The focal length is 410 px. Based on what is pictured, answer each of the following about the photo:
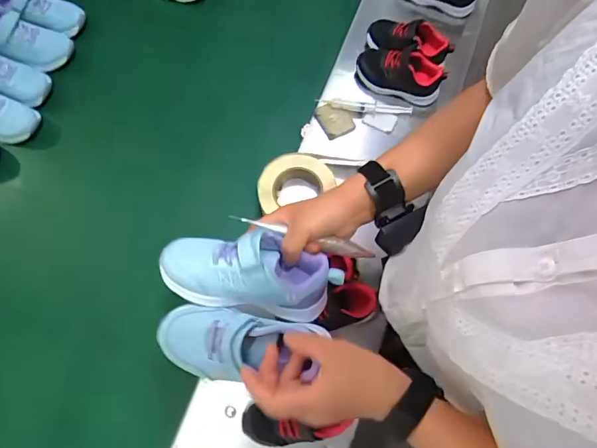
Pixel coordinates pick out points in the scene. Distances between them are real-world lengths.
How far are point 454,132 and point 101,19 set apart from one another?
0.79m

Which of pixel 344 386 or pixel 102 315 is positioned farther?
pixel 102 315

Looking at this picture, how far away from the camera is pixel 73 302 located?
0.78 m

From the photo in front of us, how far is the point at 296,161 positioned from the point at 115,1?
0.56 m

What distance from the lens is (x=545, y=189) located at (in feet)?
0.77

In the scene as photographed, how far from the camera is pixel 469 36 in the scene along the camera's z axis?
0.83 m

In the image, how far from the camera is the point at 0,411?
0.71 m

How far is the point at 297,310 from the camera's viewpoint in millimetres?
440

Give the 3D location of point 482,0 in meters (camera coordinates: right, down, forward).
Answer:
(0.338, -0.412, 0.762)

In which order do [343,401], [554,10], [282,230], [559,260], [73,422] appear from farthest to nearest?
[73,422] > [282,230] > [343,401] > [554,10] > [559,260]

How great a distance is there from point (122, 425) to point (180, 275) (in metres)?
0.52

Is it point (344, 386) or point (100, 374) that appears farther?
point (100, 374)

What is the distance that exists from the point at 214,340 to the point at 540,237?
297 millimetres

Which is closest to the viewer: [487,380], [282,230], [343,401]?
[487,380]

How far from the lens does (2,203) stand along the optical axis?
2.445 feet

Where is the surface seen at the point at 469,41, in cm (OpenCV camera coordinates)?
(34.4, -36.6, 83.1)

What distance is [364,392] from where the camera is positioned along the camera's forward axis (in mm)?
340

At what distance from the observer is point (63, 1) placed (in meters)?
0.82

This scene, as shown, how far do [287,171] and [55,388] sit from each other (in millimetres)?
574

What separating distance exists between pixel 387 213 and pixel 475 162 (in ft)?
0.60

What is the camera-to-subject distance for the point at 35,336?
75.1 centimetres

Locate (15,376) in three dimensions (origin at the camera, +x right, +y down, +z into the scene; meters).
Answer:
(-0.497, 0.267, 0.728)

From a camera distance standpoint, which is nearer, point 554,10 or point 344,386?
point 554,10
